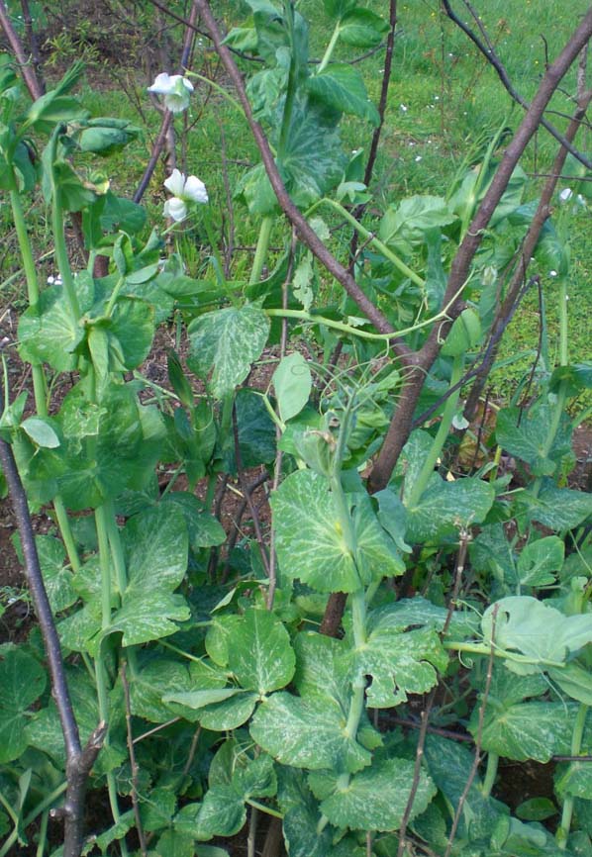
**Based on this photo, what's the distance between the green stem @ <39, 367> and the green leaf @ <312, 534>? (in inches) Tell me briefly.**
distance from the green stem @ <39, 367> to the green leaf @ <312, 534> is roughly 7.5 in

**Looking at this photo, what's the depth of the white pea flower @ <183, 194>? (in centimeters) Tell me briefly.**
From the lens, the white pea flower @ <183, 194> is about 74.6 cm away.

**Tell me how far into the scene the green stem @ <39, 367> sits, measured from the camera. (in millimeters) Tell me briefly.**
The camera is separated from the green stem @ <39, 367> by 746 mm.

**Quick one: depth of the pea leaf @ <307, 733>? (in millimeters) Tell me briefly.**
In this image, the depth of the pea leaf @ <307, 733> is roughly 735 mm.

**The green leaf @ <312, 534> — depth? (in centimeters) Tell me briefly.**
The green leaf @ <312, 534> sits 71.7 cm from the camera.

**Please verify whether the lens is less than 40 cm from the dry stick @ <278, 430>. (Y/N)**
N

